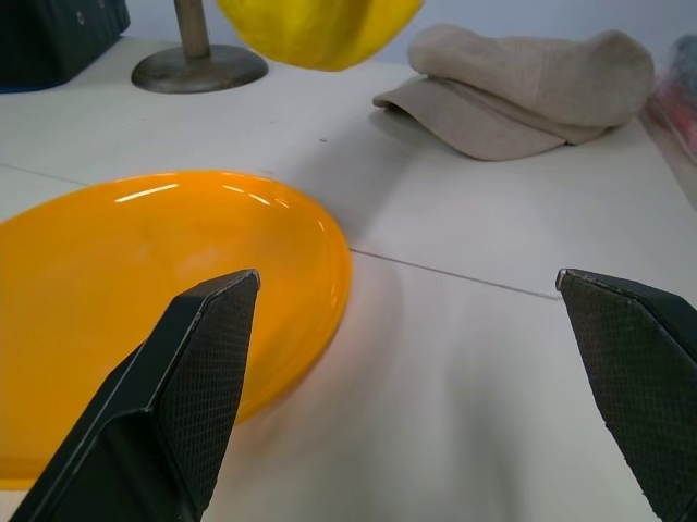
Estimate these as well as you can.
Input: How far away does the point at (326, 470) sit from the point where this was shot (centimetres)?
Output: 15.3
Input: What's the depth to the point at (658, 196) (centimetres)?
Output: 30.7
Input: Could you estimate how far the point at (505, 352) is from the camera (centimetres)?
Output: 19.6
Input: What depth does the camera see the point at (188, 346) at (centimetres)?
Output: 6.6
